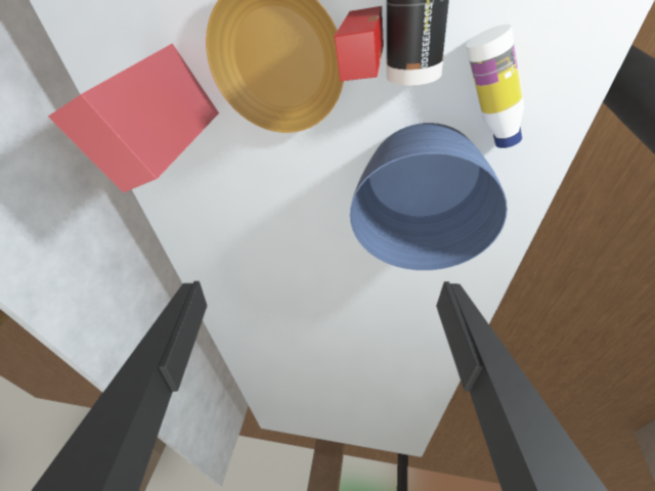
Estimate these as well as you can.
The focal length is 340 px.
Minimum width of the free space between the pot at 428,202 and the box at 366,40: 0.086 metres
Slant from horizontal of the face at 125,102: 90°
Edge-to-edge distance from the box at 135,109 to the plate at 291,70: 0.034 metres
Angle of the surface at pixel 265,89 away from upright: 90°
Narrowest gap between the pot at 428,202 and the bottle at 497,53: 0.018 metres
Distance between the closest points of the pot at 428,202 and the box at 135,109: 0.210 metres
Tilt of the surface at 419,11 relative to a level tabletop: 3°
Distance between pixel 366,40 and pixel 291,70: 0.155 metres
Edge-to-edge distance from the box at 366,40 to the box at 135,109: 0.206 metres
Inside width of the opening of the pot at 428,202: 0.181 metres
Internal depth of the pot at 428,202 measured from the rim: 0.101 metres
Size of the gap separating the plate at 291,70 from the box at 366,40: 0.008 metres
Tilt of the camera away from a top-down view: 46°
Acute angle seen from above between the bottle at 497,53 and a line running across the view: 62°
